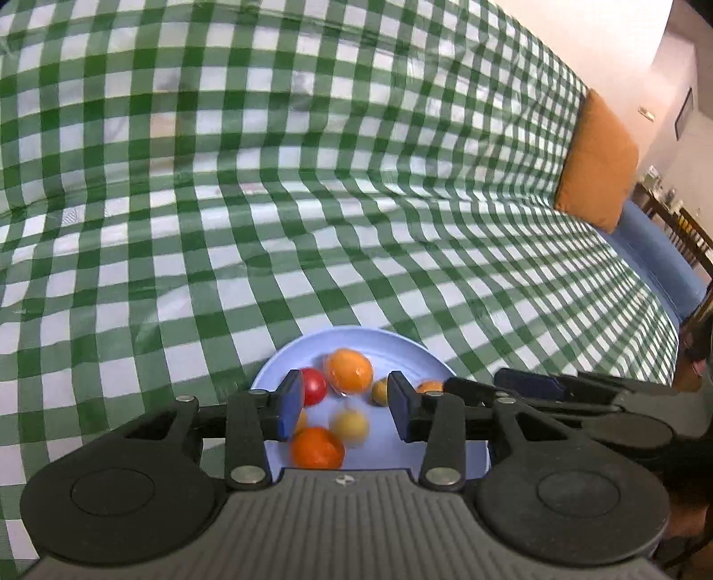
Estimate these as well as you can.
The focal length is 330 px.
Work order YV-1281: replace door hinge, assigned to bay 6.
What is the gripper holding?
Nothing that can be seen
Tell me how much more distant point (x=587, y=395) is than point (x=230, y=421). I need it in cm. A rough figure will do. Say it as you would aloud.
Eight centimetres.
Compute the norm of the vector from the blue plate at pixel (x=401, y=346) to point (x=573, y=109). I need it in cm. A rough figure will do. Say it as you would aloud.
Ninety-seven centimetres.
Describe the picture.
A black gripper is in front of a pale plate of round, fruit-like items on a green and white checked cloth, with an orange cushion in the background.
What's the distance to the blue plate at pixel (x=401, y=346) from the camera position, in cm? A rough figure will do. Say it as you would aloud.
Thirty centimetres.
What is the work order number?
The work order number is YV-1281.
